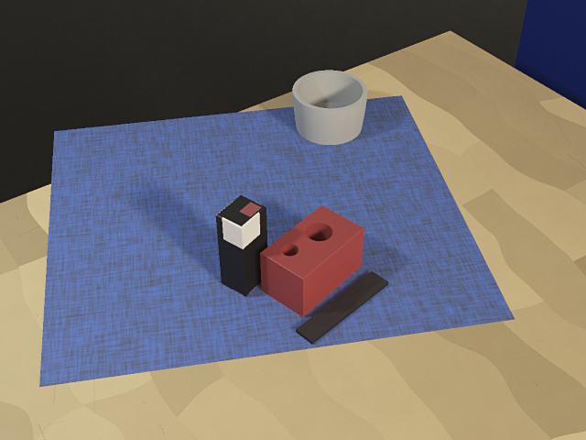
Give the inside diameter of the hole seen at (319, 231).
2.1cm

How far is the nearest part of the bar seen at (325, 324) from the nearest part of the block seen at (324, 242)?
0.7cm

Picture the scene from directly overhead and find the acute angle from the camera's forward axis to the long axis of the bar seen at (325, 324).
45°

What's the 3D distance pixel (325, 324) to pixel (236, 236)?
9.4cm

